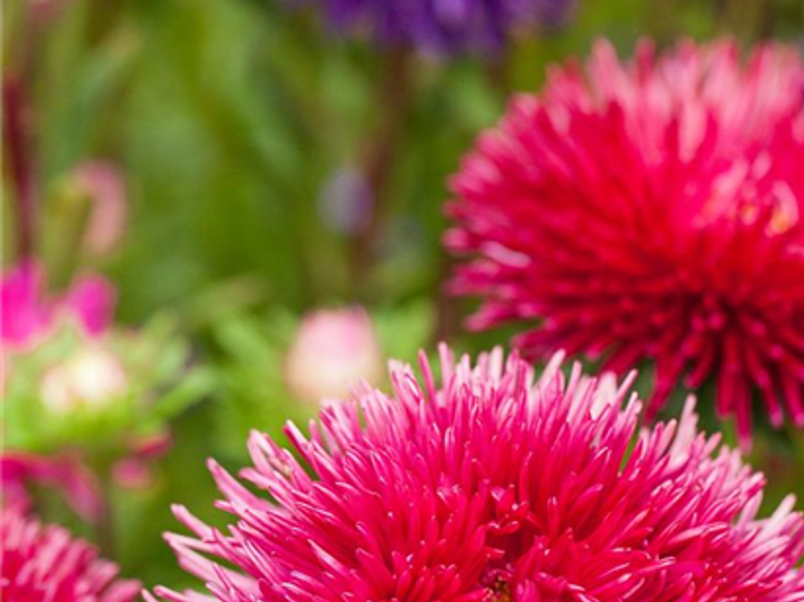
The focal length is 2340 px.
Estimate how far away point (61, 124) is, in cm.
43.2
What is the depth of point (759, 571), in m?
0.264
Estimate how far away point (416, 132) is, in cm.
49.9
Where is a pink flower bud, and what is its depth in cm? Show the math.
Pixel: (332, 355)
Opposite edges: (291, 391), (371, 322)
Apparent span = sqrt((371 - 291)^2 + (391 - 322)^2) = 106 px
Physical span ≈ 1.7 cm
Distance from the camera = focal length * physical span / apparent span = 2340 * 1.7 / 106 = 37.5 cm
